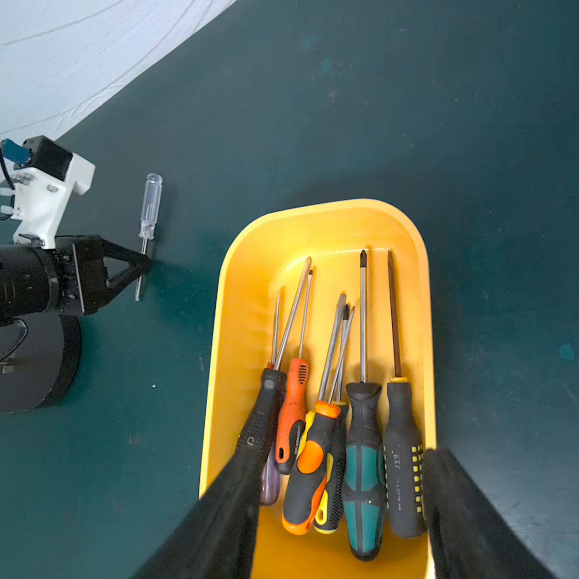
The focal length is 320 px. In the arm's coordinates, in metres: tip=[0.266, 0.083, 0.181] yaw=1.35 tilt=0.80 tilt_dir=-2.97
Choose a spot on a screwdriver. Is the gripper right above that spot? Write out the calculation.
Screwdriver: pixel (403, 435)
Spot straight below the gripper: (415, 417)
Offset right in the image ≈ -0.007 m
Offset up in the image ≈ -0.011 m
Image right, in the arm's axes = (cos(yaw), sin(yaw)) = (cos(1.35), sin(1.35)) = (0.219, 0.976)
Image up, in the arm's axes = (-sin(yaw), cos(yaw)) = (-0.976, 0.219)
Move = offset right * image right + offset up * image up = -0.007 * (0.219, 0.976) + (-0.011) * (-0.976, 0.219) = (0.009, -0.009) m
Goal = tip + move = (0.266, 0.083) + (0.009, -0.009) = (0.275, 0.074) m
Distance to move = sqrt(0.009^2 + (-0.009)^2) = 0.013 m
Lined up (within 0.02 m)? 0.013 < 0.02, so yes
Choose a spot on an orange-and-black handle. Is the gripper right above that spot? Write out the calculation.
Orange-and-black handle: pixel (291, 427)
Spot straight below the gripper: (415, 417)
Offset right in the image ≈ -0.098 m
Offset up in the image ≈ -0.011 m
Image right, in the arm's axes = (cos(yaw), sin(yaw)) = (cos(1.35), sin(1.35)) = (0.219, 0.976)
Image up, in the arm's axes = (-sin(yaw), cos(yaw)) = (-0.976, 0.219)
Move = offset right * image right + offset up * image up = -0.098 * (0.219, 0.976) + (-0.011) * (-0.976, 0.219) = (-0.011, -0.098) m
Goal = tip + move = (0.266, 0.083) + (-0.011, -0.098) = (0.255, -0.015) m
Distance to move = sqrt((-0.011)^2 + (-0.098)^2) = 0.099 m
Lined up (within 0.02 m)? 0.099 >= 0.02, so no
